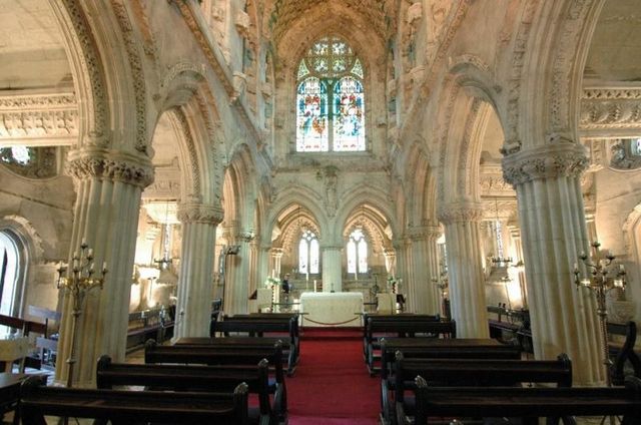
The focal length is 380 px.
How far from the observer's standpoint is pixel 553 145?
20.0 feet

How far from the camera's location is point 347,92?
2270 cm

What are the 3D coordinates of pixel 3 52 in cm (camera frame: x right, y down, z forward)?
(-722, -364, 861)

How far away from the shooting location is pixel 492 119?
1128 cm

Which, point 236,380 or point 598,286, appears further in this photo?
point 598,286

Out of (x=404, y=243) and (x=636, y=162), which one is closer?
(x=636, y=162)

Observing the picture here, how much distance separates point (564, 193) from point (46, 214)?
1545cm

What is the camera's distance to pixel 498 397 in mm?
2930

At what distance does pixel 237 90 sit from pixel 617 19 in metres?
9.93

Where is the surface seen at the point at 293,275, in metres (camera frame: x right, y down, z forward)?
(-2.10, 4.96, 29.97)

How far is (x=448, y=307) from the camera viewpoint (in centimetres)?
1523

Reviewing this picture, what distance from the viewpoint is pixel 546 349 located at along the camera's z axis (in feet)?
19.2

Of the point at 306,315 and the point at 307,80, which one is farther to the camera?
the point at 307,80

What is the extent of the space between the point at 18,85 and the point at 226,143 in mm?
5274

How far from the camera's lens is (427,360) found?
4.30 meters

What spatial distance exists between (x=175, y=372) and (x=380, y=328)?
5636 millimetres

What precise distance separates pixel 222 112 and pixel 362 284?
67.4ft

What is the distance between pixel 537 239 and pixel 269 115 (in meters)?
16.1

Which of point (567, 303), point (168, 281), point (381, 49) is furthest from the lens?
point (381, 49)

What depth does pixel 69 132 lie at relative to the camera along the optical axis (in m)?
9.61

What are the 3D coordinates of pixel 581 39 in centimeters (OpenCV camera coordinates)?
(415, -275, 601)

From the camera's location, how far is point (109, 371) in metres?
3.87

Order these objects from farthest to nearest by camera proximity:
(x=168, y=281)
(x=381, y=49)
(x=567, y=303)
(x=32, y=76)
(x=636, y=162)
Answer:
(x=381, y=49)
(x=168, y=281)
(x=636, y=162)
(x=32, y=76)
(x=567, y=303)
